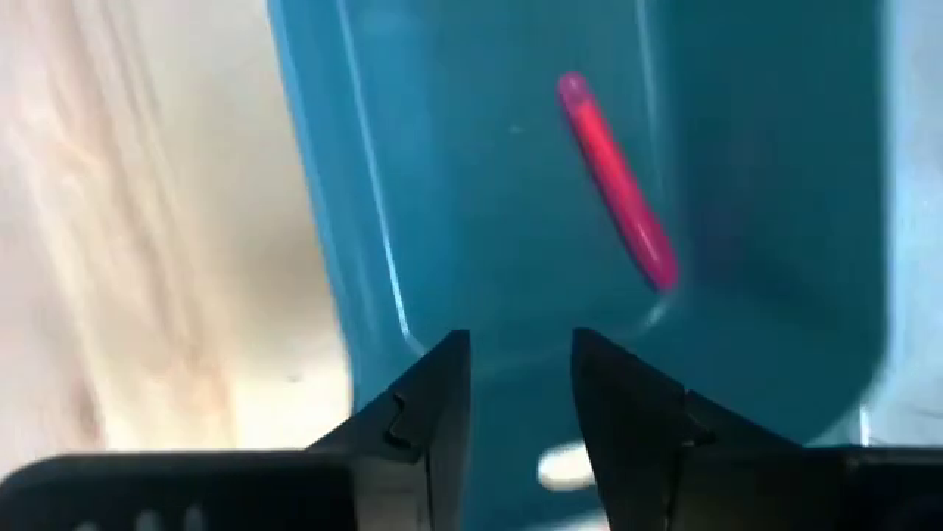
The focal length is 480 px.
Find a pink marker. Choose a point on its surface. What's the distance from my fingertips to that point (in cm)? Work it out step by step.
Where the fingertips would meet: at (526, 348), depth: about 10.9 cm
Pink marker: at (619, 183), depth: about 18.1 cm
Ahead = object depth - fingertip depth = 18.1 - 10.9 = 7.2 cm
Right of the fingertips: about 4.3 cm
Down from the fingertips: about -5.0 cm
Distance = sqrt(ahead^2 + right^2 + down^2) = sqrt(7.2^2 + 4.3^2 + (-5.0)^2) = 9.8 cm
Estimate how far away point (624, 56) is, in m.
0.180
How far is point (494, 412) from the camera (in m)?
0.160
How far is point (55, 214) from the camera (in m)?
0.158
